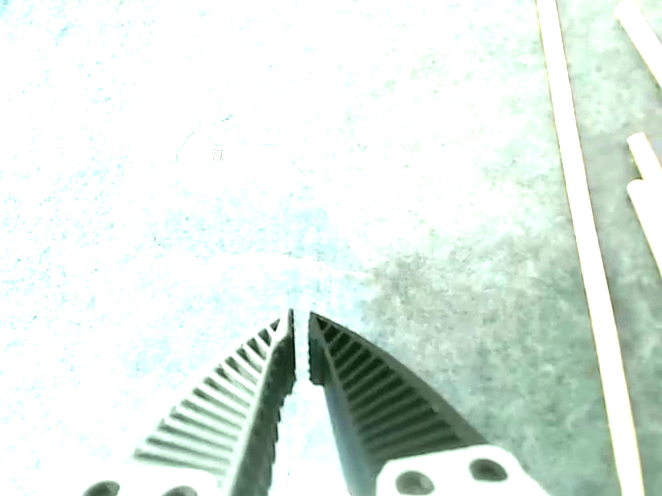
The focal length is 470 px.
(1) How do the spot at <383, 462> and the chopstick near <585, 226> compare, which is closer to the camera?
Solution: The spot at <383, 462>.
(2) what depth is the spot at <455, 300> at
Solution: 6.2 in.
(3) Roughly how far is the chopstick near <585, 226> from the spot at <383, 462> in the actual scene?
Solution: 4.4 in.
